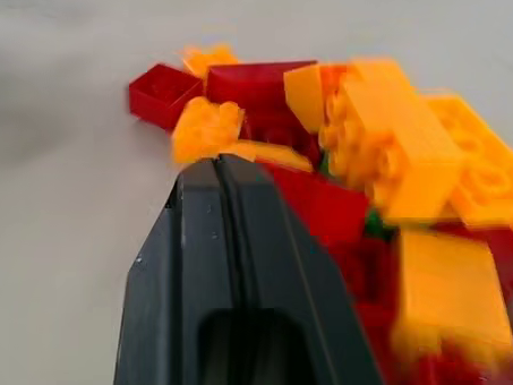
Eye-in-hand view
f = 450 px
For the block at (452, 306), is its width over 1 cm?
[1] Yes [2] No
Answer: 1
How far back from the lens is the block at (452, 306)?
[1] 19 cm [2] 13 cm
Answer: 2
